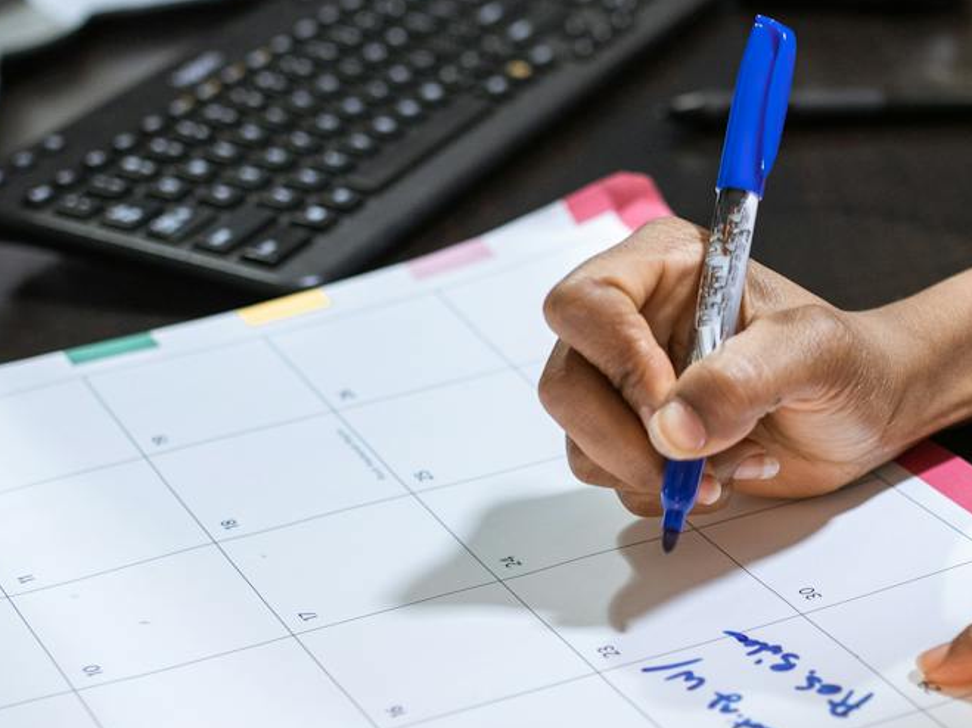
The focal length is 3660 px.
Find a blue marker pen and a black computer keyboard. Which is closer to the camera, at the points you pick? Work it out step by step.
Blue marker pen: at (732, 229), depth ≈ 101.8 cm
Black computer keyboard: at (344, 103), depth ≈ 126.5 cm
Comparison: 101.8 < 126.5
Answer: blue marker pen
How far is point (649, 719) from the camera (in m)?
0.918
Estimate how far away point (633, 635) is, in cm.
95.5
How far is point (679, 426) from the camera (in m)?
0.972
